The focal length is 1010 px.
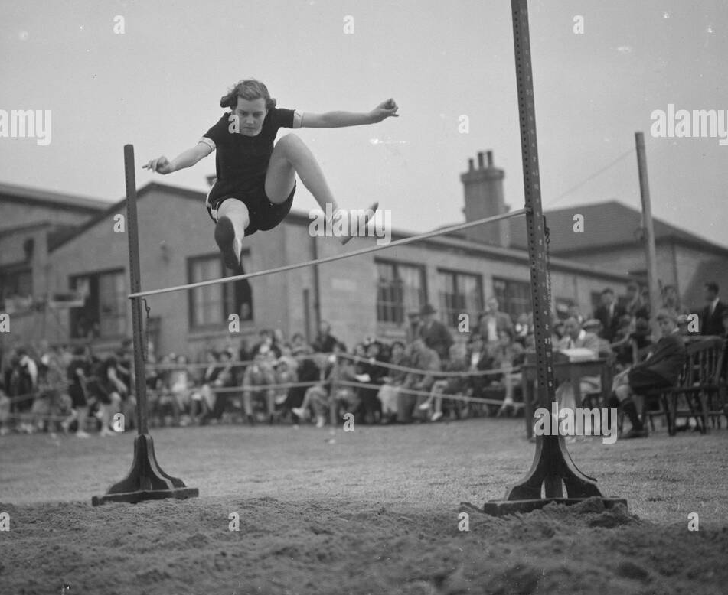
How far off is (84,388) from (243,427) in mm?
3388

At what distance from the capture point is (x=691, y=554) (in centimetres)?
410

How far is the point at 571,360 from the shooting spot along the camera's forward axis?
1016cm

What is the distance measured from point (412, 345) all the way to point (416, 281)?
22.5ft

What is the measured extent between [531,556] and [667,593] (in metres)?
0.62

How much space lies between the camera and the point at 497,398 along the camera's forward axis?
47.2 ft

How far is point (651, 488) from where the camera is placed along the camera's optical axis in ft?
20.4

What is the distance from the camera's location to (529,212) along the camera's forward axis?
531cm

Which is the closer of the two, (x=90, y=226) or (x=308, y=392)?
(x=308, y=392)

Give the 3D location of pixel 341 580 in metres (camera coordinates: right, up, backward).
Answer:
(-0.09, -1.15, -4.14)

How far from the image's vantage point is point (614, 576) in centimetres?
391

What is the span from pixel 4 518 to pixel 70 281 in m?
18.9

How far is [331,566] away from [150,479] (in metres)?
3.09

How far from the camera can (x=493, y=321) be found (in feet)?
48.7

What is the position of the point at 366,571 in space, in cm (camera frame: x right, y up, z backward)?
(1, -112, -417)

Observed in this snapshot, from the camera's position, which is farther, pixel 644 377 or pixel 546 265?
pixel 644 377

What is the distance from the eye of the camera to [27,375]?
64.0ft

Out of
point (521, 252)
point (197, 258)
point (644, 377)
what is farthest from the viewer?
point (521, 252)

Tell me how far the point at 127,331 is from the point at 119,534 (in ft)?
59.5

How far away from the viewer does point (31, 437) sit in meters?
16.7

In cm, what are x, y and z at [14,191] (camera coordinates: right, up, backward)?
(-946, 287, -2706)

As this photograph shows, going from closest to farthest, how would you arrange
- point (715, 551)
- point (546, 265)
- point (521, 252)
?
point (715, 551), point (546, 265), point (521, 252)
